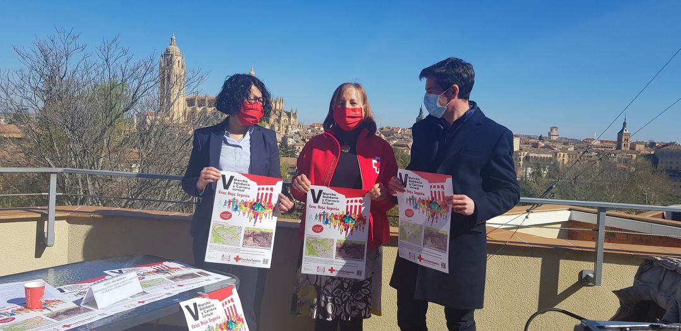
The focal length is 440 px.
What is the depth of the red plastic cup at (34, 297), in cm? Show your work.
Edges: (34, 281), (34, 309)
True span ≈ 9.7 cm
Span in pixels = 309 − 281 = 28 px
Distance = focal length × true span ÷ span in pixels = 440 × 9.7 ÷ 28 = 152.4 cm
